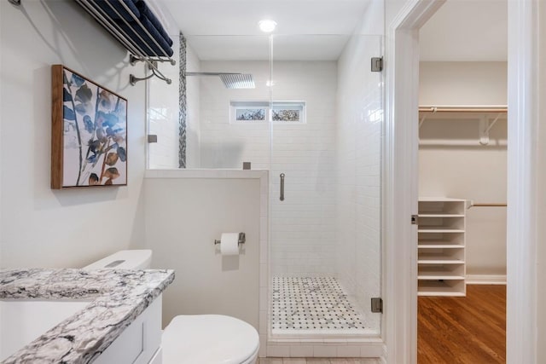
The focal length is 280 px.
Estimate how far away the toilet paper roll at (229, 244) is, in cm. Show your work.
Edges: (229, 232), (229, 255)
True span ≈ 13.8 cm
Apparent span = 255 - 232 = 23 px
Depth = focal length * true span / apparent span = 280 * 13.8 / 23 = 168.0 cm
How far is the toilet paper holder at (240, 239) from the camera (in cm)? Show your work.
Edges: (214, 240), (245, 239)
True span ≈ 20.1 cm
Apparent span = sqrt((245 - 214)^2 + (240 - 239)^2) = 31 px
Depth = focal length * true span / apparent span = 280 * 20.1 / 31 = 181.5 cm
